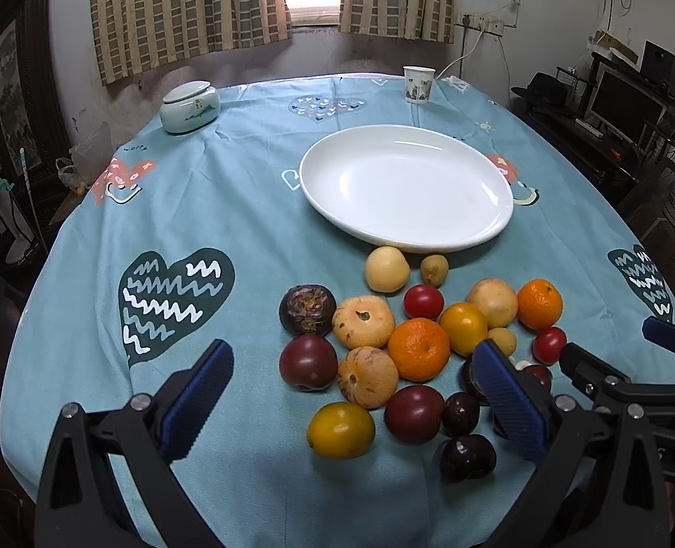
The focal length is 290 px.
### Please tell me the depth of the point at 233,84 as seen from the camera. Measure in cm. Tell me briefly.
Roughly 102 centimeters.

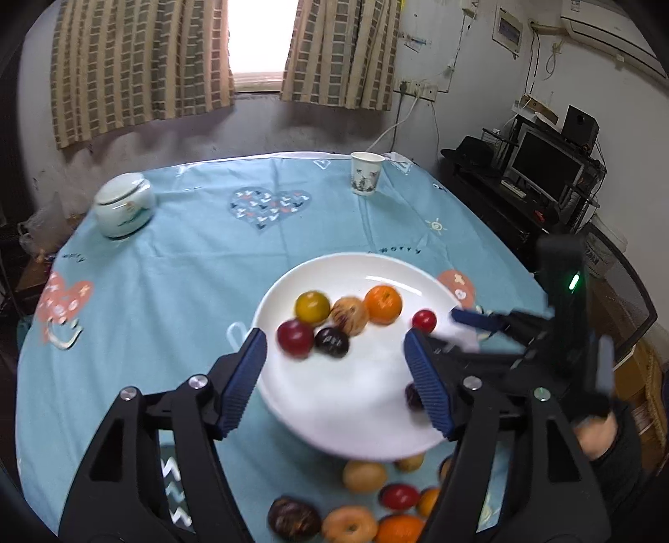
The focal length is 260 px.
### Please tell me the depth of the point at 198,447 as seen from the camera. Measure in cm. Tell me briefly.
Roughly 5 centimeters.

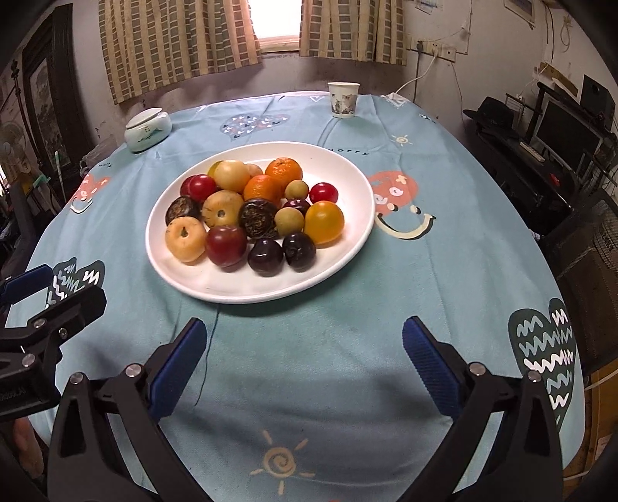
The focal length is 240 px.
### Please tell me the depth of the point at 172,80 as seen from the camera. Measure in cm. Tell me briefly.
Roughly 81 centimeters.

